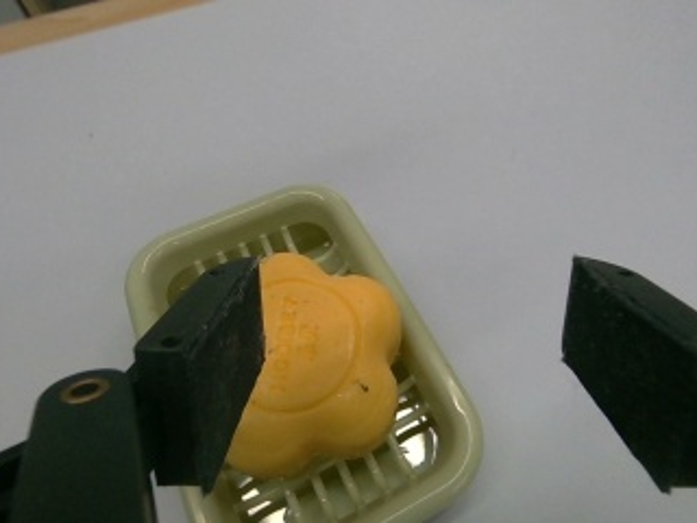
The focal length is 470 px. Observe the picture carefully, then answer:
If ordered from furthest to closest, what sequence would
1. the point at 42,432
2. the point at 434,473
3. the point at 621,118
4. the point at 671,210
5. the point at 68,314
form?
the point at 621,118 > the point at 671,210 > the point at 68,314 > the point at 434,473 > the point at 42,432

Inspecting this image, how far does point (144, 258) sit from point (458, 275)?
4.79 inches

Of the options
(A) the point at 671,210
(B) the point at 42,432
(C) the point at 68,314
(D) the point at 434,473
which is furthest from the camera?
(A) the point at 671,210

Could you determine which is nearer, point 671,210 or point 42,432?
point 42,432

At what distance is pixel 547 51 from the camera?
0.271m

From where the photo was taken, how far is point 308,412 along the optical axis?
121mm

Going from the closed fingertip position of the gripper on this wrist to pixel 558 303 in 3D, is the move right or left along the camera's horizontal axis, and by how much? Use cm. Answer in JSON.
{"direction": "right", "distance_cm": 7.3}

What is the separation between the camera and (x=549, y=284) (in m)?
0.195

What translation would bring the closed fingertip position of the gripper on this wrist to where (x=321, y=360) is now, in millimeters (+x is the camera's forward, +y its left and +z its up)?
(12, 20, -19)

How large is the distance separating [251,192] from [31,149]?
4.57 inches

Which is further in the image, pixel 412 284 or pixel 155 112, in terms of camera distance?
pixel 155 112

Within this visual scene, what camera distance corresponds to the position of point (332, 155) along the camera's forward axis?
0.763 feet

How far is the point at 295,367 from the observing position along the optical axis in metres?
0.125

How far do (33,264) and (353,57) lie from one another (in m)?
0.193

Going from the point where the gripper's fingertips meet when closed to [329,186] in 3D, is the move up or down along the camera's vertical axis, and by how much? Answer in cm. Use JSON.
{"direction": "up", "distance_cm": 4.3}

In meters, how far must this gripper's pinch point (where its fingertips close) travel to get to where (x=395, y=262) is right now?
0.089

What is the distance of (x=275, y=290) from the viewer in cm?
13.7

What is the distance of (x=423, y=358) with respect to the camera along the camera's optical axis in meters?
0.149

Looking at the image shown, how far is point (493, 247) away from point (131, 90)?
208 millimetres

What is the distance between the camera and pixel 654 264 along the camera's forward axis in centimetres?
19.9

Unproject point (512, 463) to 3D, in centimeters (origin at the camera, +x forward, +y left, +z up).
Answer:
(16.1, -5.7, -7.0)

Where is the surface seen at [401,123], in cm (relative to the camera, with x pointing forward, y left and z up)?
(24.3, -2.8, 7.1)

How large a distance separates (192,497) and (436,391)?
7.4 cm

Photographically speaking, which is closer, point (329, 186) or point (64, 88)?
point (329, 186)

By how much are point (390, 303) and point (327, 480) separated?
58mm

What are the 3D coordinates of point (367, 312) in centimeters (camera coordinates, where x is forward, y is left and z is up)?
(13.4, -0.5, -1.5)

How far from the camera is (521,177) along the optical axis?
224 millimetres
